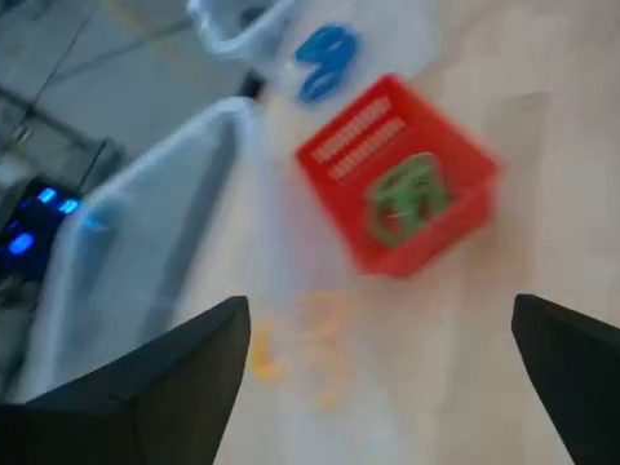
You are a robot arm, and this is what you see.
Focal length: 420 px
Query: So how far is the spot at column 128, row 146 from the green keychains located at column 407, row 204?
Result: About 233.3cm.
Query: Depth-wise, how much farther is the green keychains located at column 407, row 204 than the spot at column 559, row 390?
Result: About 24.7cm.
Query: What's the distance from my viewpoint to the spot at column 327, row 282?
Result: About 36.3cm.
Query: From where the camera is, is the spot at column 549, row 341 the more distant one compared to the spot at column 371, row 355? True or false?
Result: False.
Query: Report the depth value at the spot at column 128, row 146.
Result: About 235.7cm.
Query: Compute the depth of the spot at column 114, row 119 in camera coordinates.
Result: About 260.0cm.
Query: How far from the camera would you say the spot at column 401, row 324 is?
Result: About 30.7cm.
